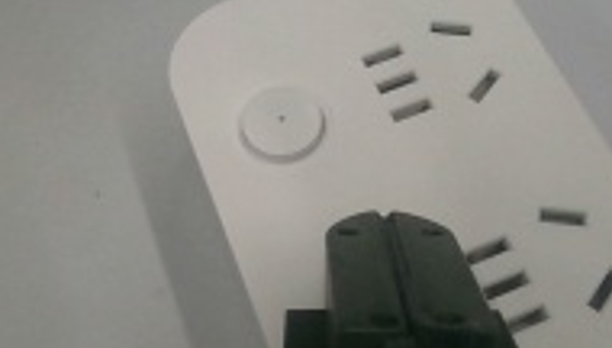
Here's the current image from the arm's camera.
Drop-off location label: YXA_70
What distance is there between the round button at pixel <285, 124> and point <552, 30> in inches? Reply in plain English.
About 3 in apart.
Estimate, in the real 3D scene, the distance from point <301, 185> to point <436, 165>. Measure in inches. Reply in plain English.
They're about 1 in apart.
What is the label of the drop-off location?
The drop-off location's label is YXA_70.
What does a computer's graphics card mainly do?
It mainly produces the images that are shown on the screen.
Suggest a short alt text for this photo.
Dark gripper over a white power strip
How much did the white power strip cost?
The photo doesn't show what the power strip cost, so I can't tell.
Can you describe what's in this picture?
A dark gripper reaches over a white power strip with slotted sockets and a round raised button, lying on a plain grey surface.
